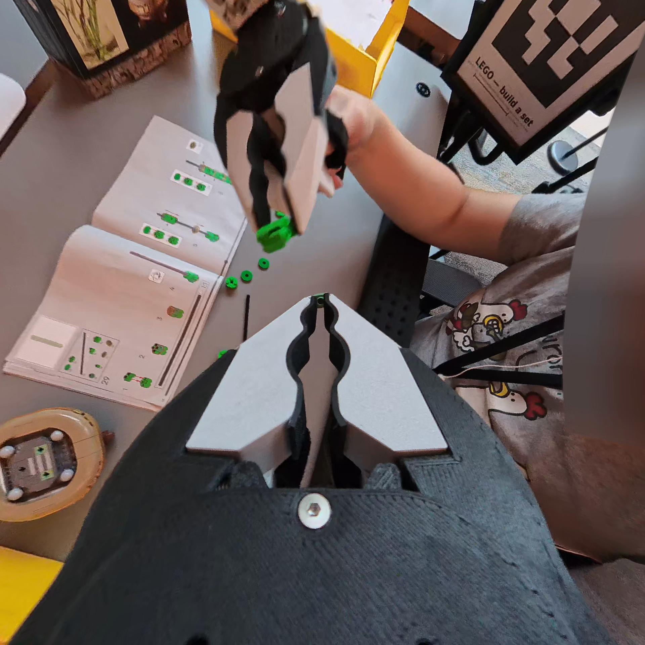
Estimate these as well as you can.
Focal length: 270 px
The camera depth at the surface at (590, 62) is 16.3 inches.
From the camera's viewpoint, the closer of the surface at (225, 52) and the surface at (516, 289) is the surface at (516, 289).
Of the surface at (487, 62) and the surface at (281, 235), the one sitting further away is the surface at (487, 62).
Relative to the camera, the surface at (65, 415) sits at a depth of 10.7 inches.
In this image, the depth of the surface at (347, 14) is roughly 16.9 inches.
